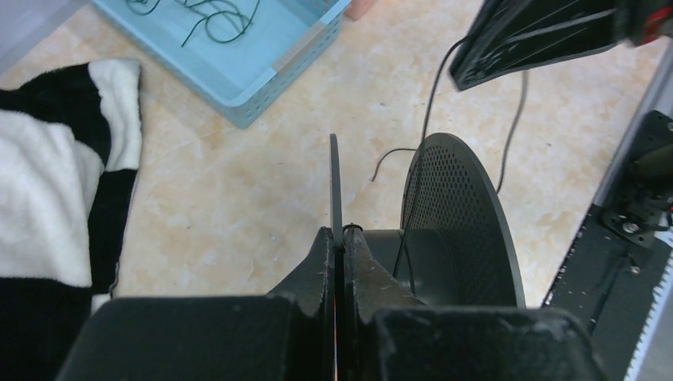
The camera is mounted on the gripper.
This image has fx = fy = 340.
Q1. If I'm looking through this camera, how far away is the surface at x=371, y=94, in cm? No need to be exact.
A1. Along the camera's viewing axis, the surface at x=371, y=94 is 46 centimeters out.

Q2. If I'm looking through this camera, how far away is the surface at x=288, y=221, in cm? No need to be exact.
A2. Along the camera's viewing axis, the surface at x=288, y=221 is 41 centimeters out.

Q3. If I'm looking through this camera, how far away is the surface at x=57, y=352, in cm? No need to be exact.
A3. Along the camera's viewing axis, the surface at x=57, y=352 is 30 centimeters out.

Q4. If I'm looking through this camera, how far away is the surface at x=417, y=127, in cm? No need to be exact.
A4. Along the camera's viewing axis, the surface at x=417, y=127 is 45 centimeters out.

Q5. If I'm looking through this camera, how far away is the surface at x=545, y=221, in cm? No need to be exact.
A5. Along the camera's viewing axis, the surface at x=545, y=221 is 44 centimeters out.

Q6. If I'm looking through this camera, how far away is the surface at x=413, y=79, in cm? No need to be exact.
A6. Along the camera's viewing axis, the surface at x=413, y=79 is 47 centimeters out.

